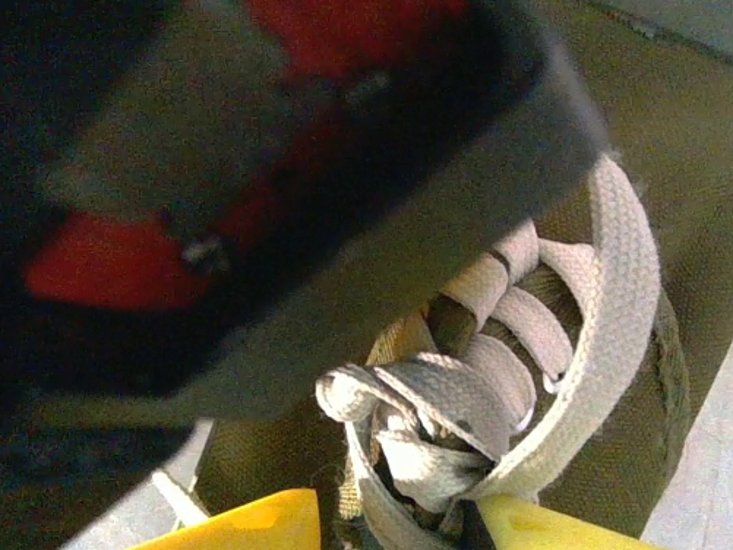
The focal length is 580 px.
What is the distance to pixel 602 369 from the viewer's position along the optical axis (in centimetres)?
7.0

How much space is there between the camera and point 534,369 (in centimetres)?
9.6

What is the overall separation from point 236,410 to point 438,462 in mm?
54

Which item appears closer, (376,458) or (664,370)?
(376,458)

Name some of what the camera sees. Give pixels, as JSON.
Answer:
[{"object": "knotted laces", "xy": [435, 420]}]

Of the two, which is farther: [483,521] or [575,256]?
[575,256]

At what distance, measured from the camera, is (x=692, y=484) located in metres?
0.153

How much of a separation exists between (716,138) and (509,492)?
9.0cm

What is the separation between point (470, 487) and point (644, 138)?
0.268ft

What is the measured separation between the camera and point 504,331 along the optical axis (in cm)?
9.5

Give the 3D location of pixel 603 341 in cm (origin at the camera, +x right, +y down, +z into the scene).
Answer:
(2.9, 0.8, 6.9)

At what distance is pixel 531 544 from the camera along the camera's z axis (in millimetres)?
70

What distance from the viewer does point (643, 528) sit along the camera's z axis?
10.9 centimetres

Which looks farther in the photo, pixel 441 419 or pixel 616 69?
pixel 616 69

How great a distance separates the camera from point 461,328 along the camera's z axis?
0.089m

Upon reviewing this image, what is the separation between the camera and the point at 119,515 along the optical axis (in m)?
0.149

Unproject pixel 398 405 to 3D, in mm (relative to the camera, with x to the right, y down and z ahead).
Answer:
(5, 19, 84)
